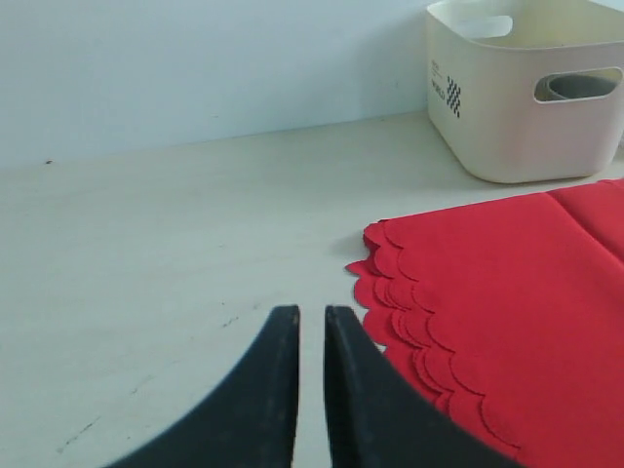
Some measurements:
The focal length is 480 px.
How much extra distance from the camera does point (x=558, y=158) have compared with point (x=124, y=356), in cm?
14

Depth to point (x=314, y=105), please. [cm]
69

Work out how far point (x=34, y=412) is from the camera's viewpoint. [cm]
33

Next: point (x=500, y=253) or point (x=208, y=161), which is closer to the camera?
point (x=500, y=253)

